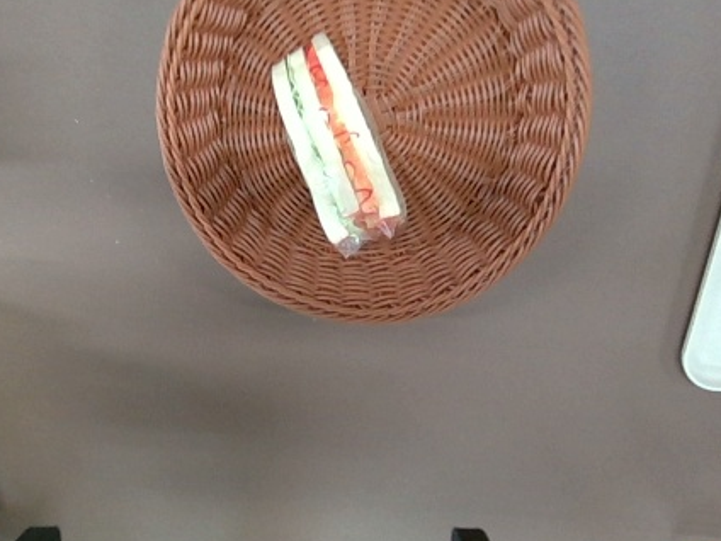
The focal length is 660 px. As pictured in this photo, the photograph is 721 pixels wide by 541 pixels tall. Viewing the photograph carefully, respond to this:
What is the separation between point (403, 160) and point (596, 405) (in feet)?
0.906

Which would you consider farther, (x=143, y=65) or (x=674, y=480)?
(x=674, y=480)

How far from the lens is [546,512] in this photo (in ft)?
2.047

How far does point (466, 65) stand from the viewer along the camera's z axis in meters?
0.491

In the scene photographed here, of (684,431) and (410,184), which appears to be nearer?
(410,184)

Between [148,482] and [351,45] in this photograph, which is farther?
[148,482]

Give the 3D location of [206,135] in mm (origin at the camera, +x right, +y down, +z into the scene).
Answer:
(-115, -100, 495)

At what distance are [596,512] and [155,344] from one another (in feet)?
1.444

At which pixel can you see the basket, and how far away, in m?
(493,165), 0.516 m

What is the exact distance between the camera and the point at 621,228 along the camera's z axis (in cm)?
53.5

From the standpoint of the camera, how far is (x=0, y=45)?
1.627 feet

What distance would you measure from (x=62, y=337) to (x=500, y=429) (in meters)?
0.405

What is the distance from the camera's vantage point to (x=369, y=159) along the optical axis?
42.3 centimetres

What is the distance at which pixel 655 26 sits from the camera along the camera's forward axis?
19.26 inches

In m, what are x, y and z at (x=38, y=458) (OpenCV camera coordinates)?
(-0.319, 0.185, 0.616)

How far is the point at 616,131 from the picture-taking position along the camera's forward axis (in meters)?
0.512

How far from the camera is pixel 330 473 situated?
615 millimetres

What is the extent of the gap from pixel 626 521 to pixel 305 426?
0.319 m
